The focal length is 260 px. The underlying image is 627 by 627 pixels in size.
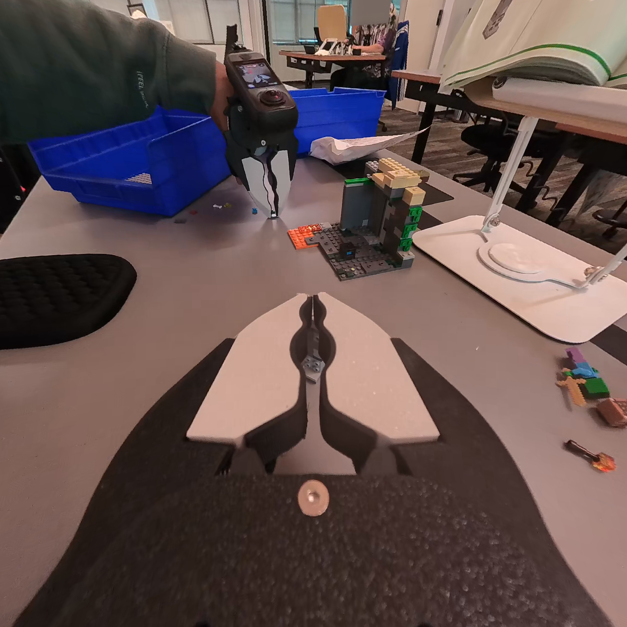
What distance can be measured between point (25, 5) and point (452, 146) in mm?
4040

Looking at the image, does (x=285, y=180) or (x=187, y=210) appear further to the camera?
(x=187, y=210)

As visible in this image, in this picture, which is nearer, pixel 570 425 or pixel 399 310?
pixel 570 425

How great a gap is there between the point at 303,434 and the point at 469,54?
0.405 metres

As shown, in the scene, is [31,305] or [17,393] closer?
[17,393]

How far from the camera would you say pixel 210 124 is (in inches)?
16.88

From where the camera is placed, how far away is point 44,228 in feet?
1.259

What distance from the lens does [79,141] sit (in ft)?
1.429

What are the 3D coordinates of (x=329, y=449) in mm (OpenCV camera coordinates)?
(12, 95, 184)

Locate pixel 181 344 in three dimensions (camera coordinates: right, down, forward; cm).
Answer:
(-12.3, 2.8, 24.5)

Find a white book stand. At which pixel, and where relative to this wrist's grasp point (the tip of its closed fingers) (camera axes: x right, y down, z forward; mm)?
(508,271), offset (235, -42, 172)

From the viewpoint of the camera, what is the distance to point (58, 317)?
241 millimetres

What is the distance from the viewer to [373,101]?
0.612 m

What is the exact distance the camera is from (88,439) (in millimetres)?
186

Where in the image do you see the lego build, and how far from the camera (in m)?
[369, 224], 0.378 m

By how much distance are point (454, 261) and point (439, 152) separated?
3553 millimetres

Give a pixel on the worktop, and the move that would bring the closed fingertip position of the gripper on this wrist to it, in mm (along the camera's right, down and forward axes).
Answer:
(220, 271), offset (-114, -43, 178)

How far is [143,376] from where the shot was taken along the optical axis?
0.221m

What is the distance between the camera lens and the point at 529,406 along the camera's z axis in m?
0.209

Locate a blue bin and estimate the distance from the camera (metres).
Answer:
[136, 169], 0.531 metres

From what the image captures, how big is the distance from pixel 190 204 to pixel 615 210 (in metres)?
2.978
